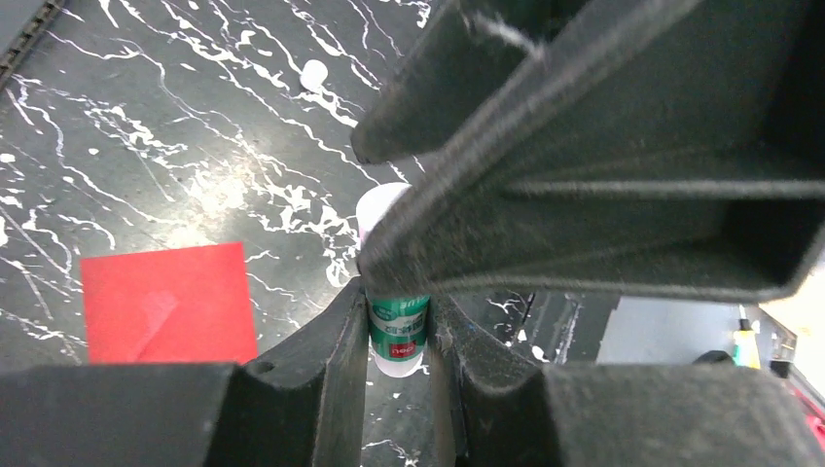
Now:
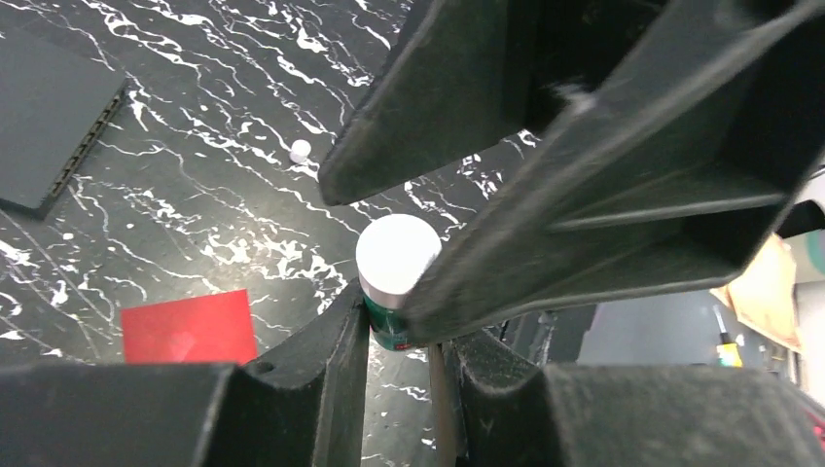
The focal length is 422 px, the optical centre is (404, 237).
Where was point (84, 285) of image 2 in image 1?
[30, 224]
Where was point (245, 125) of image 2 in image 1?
[246, 35]
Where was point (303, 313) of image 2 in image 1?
[309, 275]
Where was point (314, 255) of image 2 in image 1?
[325, 205]
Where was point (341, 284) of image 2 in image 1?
[355, 243]
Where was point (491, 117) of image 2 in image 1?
moved
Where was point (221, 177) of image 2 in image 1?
[213, 98]
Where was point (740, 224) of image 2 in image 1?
moved
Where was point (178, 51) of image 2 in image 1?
out of view
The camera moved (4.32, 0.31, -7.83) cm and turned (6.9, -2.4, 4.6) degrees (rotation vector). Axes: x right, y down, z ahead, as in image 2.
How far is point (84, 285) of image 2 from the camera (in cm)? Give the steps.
Match in image 1: (30, 224)
Lens distortion: small
Without the rotation = (30, 224) rotated by (-6.9, 2.4, -4.6) degrees = (60, 303)
Shift in x = 60 - 84 = -24 px
Pixels from centre = 60 - 404 = -344 px
Depth = (focal length · move right - pixels from centre · move ahead) / shift = (422 · 4.32 - (-344) · (-7.83)) / (-24) = (1823.04 - 2693.52) / (-24) = -870.48 / (-24) = 36.3 cm
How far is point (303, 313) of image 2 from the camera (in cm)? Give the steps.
Match in image 1: (309, 275)
Lens distortion: small
Without the rotation = (309, 275) rotated by (-6.9, 2.4, -4.6) degrees = (331, 333)
Shift in x = 331 - 303 = 28 px
Pixels from centre = 331 - 404 = -73 px
Depth = (focal length · move right - pixels from centre · move ahead) / shift = (422 · 4.32 - (-73) · (-7.83)) / 28 = (1823.04 - 571.59) / 28 = 1251.45 / 28 = 44.7 cm
